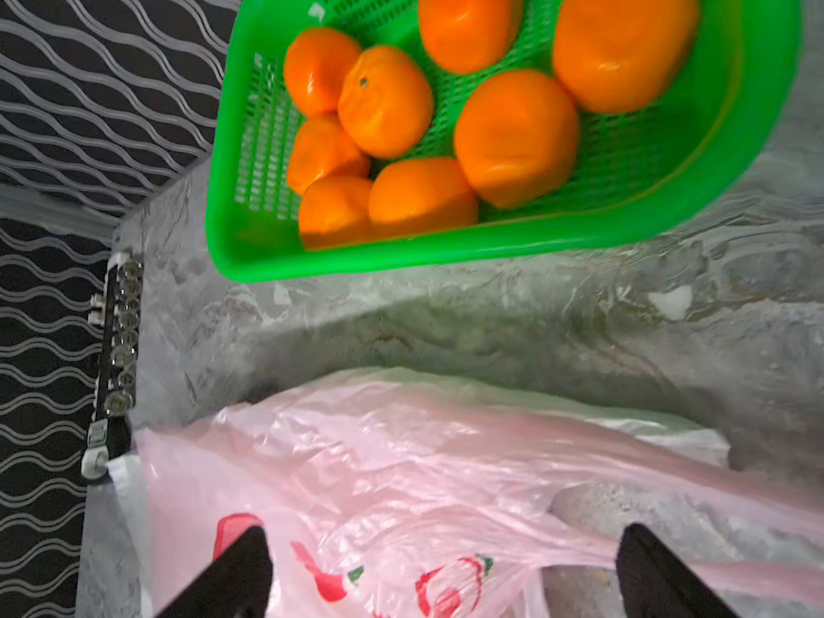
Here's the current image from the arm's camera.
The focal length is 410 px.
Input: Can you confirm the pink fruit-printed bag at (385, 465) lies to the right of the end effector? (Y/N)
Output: N
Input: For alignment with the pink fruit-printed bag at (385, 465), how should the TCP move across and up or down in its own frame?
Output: left: 3.5 cm, down: 7.6 cm
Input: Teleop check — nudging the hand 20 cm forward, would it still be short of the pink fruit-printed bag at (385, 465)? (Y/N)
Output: N
